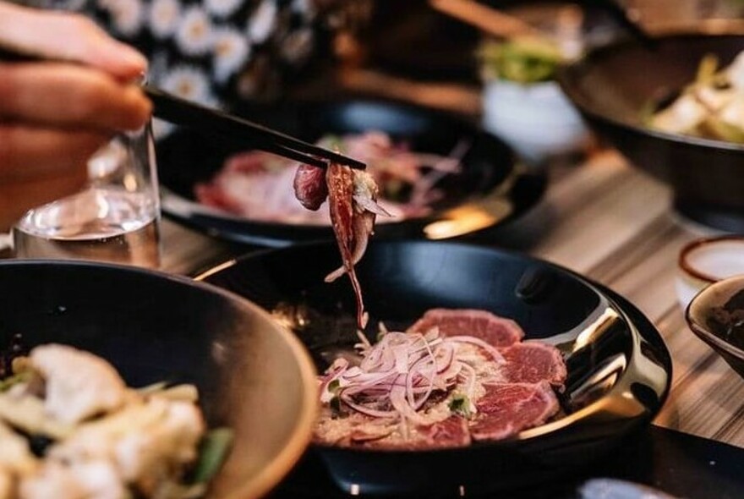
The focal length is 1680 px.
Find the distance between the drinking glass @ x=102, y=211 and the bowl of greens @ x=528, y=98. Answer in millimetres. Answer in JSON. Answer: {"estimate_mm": 370}
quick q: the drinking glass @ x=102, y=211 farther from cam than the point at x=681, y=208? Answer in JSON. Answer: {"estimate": false}
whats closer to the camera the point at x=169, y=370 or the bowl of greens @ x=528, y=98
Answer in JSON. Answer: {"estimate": "point at x=169, y=370"}
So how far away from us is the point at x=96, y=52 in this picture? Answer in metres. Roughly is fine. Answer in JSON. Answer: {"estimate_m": 0.67}
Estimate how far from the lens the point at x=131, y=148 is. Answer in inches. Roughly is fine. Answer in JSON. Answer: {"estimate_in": 35}
